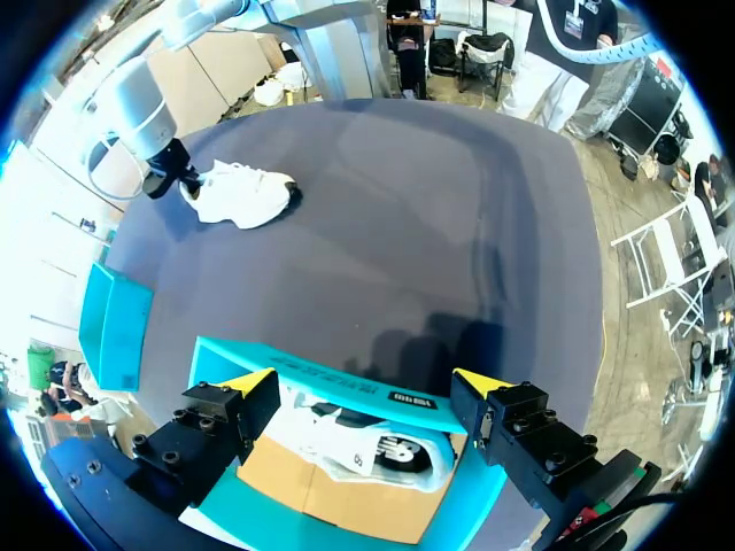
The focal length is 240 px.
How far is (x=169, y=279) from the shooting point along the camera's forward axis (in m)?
0.467

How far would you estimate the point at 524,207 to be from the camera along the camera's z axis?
0.362 m

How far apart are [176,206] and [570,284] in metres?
0.990

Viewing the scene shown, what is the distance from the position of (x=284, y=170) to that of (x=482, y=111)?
508mm

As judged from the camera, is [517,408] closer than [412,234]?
Yes

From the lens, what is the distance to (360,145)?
1.523 feet

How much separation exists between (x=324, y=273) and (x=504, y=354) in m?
0.309

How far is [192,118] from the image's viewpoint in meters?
1.571

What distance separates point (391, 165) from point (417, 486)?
0.505 metres

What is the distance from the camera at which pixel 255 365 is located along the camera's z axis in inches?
8.69

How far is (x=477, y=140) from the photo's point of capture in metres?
0.421

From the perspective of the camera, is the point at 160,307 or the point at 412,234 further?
the point at 160,307

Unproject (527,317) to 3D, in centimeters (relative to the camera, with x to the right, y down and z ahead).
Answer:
(25.0, 5.6, 31.2)

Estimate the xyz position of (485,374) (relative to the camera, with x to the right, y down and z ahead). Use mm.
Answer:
(173, 136, 302)

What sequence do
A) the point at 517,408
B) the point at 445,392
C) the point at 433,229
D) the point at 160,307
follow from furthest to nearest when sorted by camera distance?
the point at 160,307 → the point at 433,229 → the point at 445,392 → the point at 517,408

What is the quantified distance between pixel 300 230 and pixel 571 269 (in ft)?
1.640

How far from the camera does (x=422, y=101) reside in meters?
0.484

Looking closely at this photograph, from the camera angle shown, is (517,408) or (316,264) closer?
(517,408)

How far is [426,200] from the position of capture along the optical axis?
0.397 m

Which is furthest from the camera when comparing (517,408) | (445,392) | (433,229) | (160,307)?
(160,307)

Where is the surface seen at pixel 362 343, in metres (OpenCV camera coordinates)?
(-0.005, 0.092, 0.348)

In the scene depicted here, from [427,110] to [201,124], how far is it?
257.7cm

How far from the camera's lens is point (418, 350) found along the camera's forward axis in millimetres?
331
